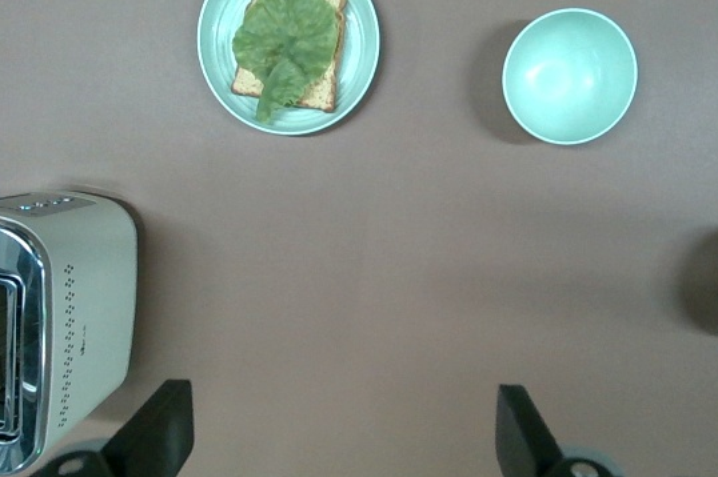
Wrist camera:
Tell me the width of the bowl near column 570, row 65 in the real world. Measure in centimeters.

Maybe 13.3 cm.

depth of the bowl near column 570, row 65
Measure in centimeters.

Looks like 56.1 cm.

